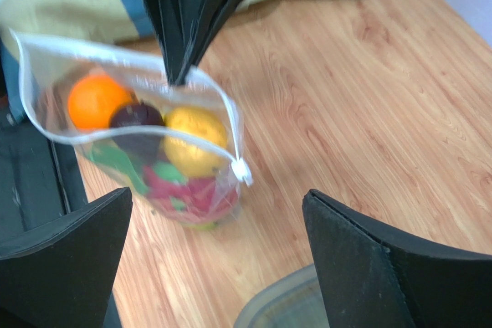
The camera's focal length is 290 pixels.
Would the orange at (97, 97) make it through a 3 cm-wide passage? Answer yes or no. no
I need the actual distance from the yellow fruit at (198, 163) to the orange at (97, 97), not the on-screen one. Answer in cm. 11.9 cm
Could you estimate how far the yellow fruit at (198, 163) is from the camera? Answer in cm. 24.9 cm
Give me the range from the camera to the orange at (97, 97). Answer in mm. 277 mm
